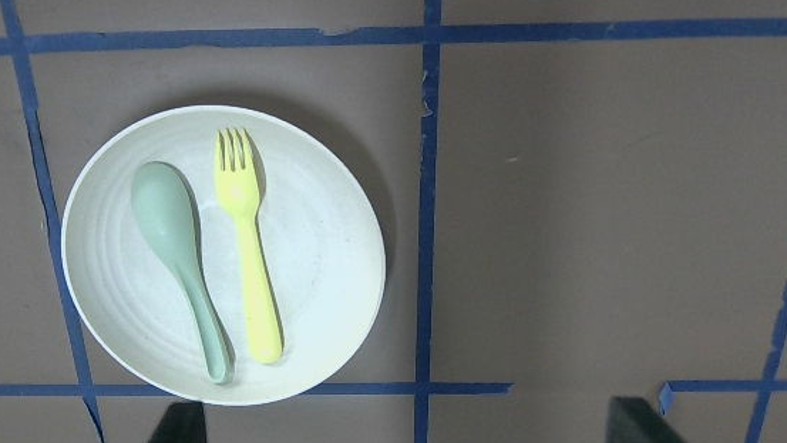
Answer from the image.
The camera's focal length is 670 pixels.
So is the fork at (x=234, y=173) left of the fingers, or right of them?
left
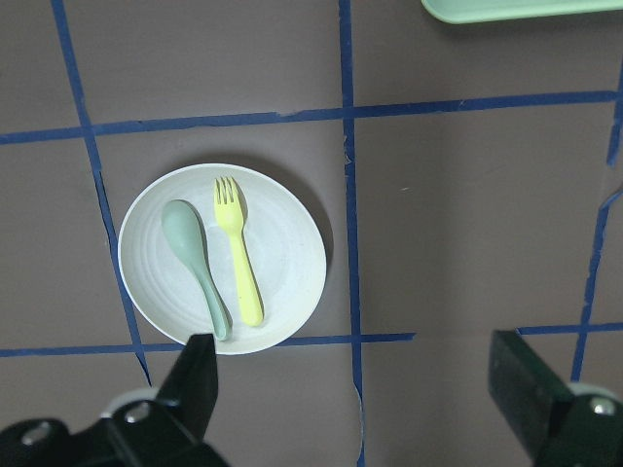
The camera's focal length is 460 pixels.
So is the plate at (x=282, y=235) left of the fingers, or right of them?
left
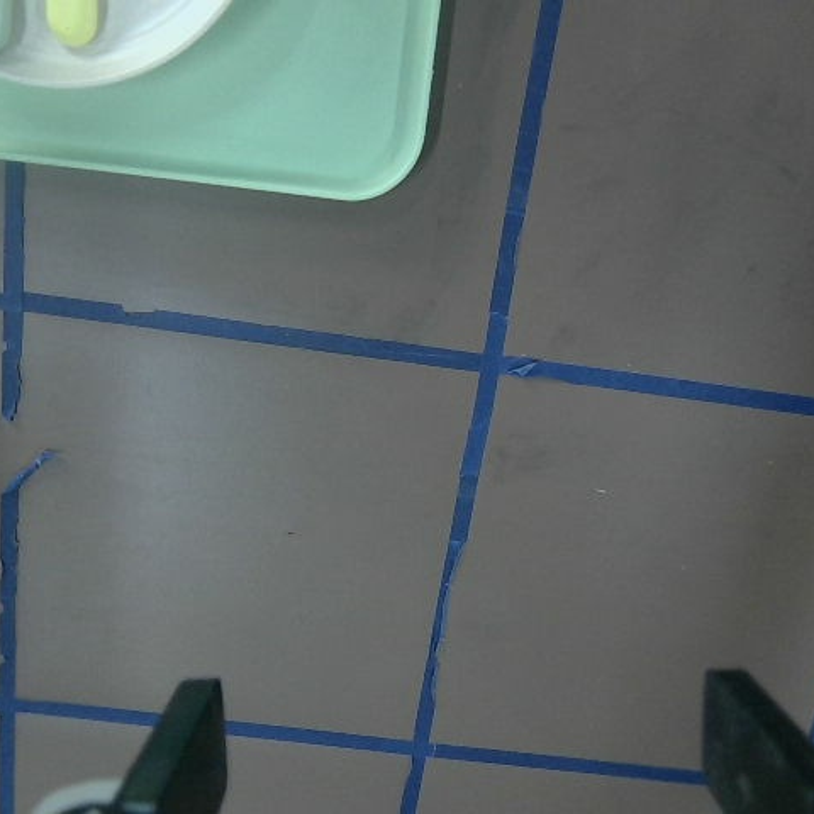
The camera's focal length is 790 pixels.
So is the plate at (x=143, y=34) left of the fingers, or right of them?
left
